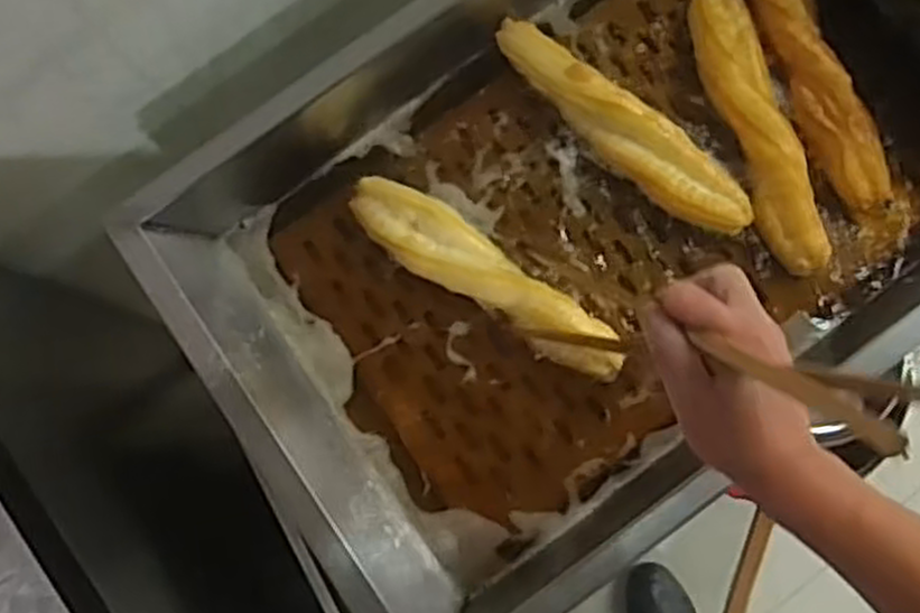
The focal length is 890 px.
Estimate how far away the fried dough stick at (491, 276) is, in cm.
76.3
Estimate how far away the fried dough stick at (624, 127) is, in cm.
78.3
